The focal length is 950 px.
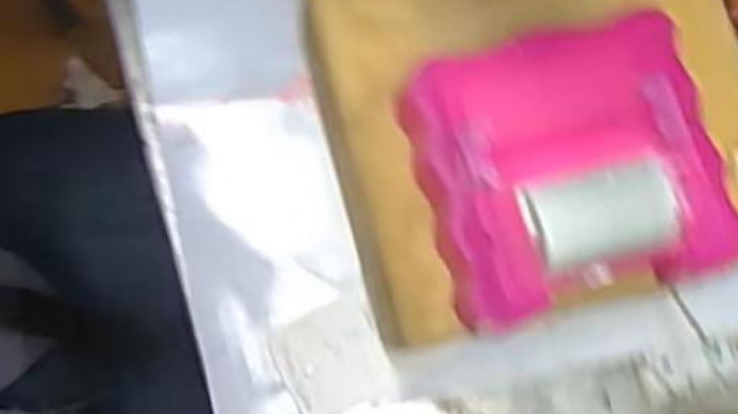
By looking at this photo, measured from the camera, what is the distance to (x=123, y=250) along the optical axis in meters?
0.616

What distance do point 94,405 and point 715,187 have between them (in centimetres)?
35.6

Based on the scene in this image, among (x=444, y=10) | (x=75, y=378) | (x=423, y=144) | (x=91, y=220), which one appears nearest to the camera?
(x=423, y=144)

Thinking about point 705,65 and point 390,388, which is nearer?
point 705,65

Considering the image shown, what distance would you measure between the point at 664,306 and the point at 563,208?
15.4cm

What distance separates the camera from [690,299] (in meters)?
0.488

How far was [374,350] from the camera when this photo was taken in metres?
0.483

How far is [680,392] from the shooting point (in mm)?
487

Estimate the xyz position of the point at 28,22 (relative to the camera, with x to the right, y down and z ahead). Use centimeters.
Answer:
(-43.9, -23.8, 120.4)

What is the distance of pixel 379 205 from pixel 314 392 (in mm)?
124

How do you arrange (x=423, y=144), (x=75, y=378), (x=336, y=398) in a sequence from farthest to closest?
1. (x=75, y=378)
2. (x=336, y=398)
3. (x=423, y=144)

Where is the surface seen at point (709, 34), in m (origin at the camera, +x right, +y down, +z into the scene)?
(0.146, -0.074, 0.417)

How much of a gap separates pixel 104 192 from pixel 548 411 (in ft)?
1.023

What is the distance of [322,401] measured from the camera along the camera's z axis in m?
0.476

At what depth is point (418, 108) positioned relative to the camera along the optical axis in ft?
1.244

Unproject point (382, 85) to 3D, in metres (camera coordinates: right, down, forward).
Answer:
(0.006, -0.052, 0.405)

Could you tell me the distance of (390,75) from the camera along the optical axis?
40.8cm

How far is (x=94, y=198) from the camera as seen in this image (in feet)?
1.990

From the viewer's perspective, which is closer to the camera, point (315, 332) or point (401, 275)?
point (401, 275)

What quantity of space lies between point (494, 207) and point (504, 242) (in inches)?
0.54

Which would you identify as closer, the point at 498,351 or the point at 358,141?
the point at 358,141

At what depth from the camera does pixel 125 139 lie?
0.641 metres

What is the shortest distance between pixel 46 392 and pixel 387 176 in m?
0.238
